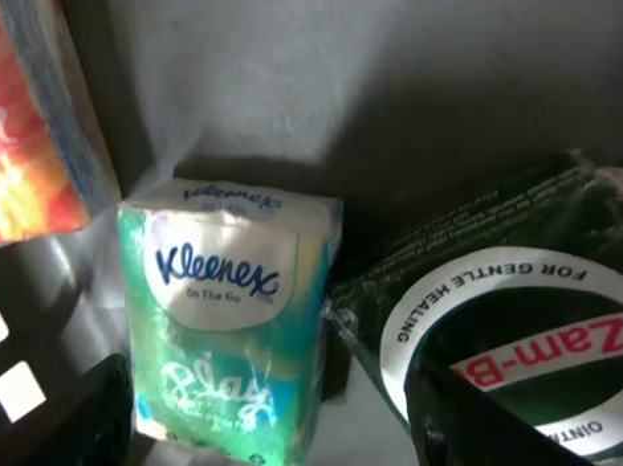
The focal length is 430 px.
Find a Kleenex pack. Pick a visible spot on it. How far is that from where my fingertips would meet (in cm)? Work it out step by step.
Where the fingertips would meet: pixel (260, 380), depth: about 9.5 cm
Kleenex pack: pixel (229, 301), depth: about 9.6 cm
Forward = object depth - fingertip depth = 9.6 - 9.5 = 0.1 cm
Right of the fingertips: about -0.7 cm
Down from the fingertips: about -1.7 cm
Total distance = sqrt(forward^2 + right^2 + down^2) = sqrt(0.1^2 + (-0.7)^2 + (-1.7)^2) = 1.8 cm
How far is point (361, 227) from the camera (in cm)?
11.3
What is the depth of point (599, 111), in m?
0.089
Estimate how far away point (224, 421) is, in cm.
10.8
